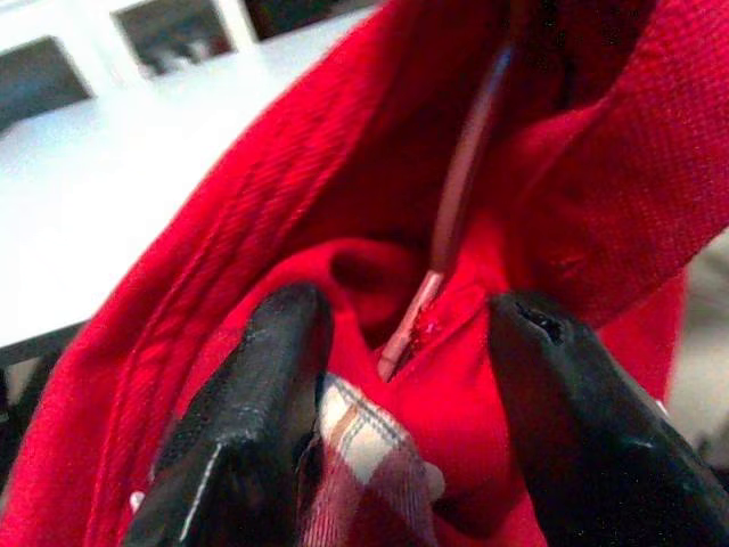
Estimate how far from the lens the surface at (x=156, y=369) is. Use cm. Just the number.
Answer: 9.6
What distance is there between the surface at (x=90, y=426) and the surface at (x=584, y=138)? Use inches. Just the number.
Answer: 4.3
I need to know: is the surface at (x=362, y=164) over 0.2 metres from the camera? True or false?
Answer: false
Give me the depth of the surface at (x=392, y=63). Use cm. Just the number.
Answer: 7.9
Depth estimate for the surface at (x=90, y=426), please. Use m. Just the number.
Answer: 0.095
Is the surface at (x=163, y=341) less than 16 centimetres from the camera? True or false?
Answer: true
